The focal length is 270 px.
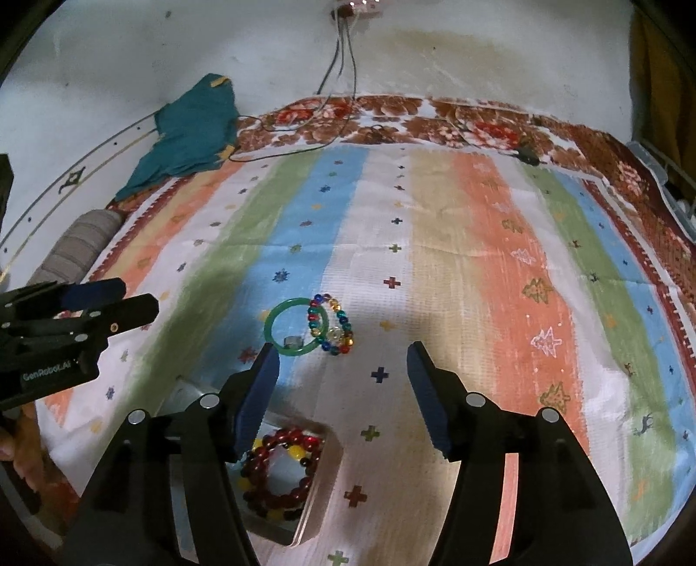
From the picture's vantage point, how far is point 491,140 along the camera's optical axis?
0.600 metres

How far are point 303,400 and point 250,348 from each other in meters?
0.088

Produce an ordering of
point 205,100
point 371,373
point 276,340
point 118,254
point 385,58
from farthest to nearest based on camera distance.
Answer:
point 205,100, point 385,58, point 118,254, point 276,340, point 371,373

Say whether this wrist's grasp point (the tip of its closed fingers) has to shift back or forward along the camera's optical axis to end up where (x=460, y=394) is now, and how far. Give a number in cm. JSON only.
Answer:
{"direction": "back", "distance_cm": 5.0}

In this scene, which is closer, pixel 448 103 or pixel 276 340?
pixel 276 340

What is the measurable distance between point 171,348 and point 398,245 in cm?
32.4

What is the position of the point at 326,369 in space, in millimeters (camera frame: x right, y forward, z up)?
(-20, 249, -82)

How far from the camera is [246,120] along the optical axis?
2.805 feet

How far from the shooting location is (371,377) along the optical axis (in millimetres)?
238

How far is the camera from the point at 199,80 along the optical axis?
2.528ft

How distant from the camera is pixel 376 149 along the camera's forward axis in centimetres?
60.6

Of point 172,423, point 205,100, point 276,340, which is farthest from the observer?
point 205,100

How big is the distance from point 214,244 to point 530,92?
108.0 cm

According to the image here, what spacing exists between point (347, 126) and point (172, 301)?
2.263 feet

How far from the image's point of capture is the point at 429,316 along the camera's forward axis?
0.274 meters

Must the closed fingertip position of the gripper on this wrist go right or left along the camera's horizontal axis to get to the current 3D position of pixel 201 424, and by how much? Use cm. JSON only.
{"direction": "left", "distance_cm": 4.4}

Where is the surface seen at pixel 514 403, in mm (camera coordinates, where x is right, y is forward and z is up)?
(157, 198, -112)

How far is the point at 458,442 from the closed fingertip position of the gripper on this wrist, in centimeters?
7.4

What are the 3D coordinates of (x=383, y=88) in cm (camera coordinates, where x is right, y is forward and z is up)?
(12.9, 75.0, 68.9)

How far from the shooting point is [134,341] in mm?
281

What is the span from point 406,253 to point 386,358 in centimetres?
14.9

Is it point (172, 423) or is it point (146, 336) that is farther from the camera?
point (146, 336)

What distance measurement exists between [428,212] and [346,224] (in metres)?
0.132

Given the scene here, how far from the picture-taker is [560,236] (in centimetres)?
34.3

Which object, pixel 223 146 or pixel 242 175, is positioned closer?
pixel 242 175

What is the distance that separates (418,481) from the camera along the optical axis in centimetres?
16.5

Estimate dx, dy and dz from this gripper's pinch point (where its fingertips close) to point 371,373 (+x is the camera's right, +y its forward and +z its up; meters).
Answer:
(0.021, 0.112, -0.047)
